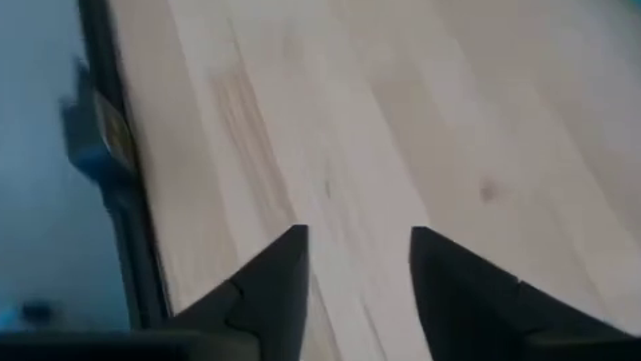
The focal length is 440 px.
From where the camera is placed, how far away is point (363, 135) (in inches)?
13.27

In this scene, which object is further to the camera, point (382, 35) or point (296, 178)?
point (382, 35)

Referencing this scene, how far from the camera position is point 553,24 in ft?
1.27

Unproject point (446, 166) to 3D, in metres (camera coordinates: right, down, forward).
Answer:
(0.096, -0.011, 0.331)

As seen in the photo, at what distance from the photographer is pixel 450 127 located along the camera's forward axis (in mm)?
344

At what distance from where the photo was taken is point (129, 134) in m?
0.32

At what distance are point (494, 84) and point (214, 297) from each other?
1.140 feet

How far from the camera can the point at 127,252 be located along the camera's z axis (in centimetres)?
29.4

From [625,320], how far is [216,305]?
33.0 cm

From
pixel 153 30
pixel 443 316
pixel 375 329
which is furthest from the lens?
pixel 153 30

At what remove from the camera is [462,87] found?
14.10 inches

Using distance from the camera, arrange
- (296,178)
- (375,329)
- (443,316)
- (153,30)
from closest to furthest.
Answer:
1. (443,316)
2. (375,329)
3. (296,178)
4. (153,30)

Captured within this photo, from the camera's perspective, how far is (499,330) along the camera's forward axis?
65 mm

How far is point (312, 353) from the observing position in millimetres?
279

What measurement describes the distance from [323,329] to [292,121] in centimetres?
15.5

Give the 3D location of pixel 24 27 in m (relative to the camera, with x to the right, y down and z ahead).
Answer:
(-0.283, -0.147, 0.411)

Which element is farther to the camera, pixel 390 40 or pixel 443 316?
pixel 390 40

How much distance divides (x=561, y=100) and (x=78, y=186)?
408mm

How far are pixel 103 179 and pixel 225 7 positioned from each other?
18.4 cm

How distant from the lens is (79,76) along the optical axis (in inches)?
11.86

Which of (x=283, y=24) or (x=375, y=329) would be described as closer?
(x=375, y=329)

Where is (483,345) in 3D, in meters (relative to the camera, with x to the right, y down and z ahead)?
(0.026, 0.027, 0.070)

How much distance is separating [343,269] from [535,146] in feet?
0.60
